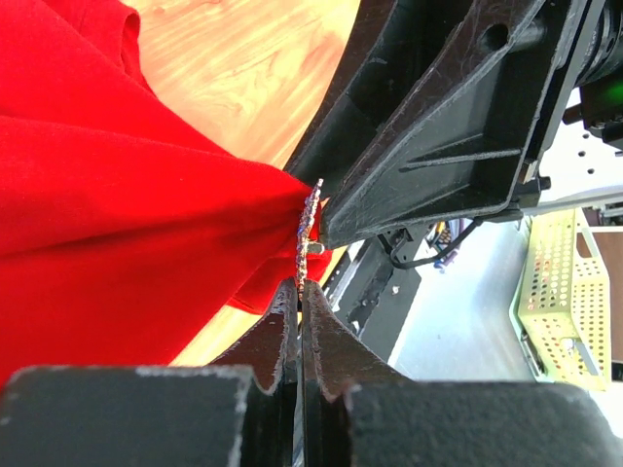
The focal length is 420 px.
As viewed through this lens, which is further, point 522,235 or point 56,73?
point 522,235

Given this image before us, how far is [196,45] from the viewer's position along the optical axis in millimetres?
331

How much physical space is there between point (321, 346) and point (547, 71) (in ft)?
0.385

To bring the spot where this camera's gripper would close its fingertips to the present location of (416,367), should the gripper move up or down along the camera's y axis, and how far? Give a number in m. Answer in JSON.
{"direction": "down", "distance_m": 0.136}

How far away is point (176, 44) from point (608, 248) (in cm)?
384.1

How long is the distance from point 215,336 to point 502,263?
22.40 inches

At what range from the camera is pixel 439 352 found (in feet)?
1.732

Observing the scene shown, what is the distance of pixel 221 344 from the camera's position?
1.018ft

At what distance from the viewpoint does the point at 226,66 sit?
0.350 metres

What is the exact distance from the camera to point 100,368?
0.034 m

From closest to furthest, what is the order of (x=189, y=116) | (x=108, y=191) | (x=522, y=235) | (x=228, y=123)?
1. (x=108, y=191)
2. (x=189, y=116)
3. (x=228, y=123)
4. (x=522, y=235)

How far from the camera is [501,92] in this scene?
149 mm

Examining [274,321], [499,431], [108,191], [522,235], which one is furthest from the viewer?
[522,235]

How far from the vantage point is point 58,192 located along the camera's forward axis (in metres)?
0.185

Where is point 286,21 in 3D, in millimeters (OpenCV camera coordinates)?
(-25, -207, 412)

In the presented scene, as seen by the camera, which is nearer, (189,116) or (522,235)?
(189,116)

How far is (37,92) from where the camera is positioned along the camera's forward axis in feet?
0.643

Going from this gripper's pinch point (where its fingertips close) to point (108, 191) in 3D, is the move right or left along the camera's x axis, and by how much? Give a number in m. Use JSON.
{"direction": "left", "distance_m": 0.087}

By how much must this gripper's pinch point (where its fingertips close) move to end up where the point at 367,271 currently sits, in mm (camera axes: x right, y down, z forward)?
(63, 22, 298)

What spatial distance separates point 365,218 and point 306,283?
1.17 inches

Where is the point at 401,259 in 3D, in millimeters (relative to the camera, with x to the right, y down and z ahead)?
(102, 29, 480)

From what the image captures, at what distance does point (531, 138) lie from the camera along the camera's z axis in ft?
0.537

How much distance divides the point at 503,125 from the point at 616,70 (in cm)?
11.1

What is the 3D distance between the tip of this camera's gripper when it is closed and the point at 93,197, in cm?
10.7

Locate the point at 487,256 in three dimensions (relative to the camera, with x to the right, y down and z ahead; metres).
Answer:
(0.279, 0.037, 0.671)

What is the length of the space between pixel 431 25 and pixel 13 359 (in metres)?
0.231

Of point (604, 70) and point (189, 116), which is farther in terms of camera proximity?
point (189, 116)
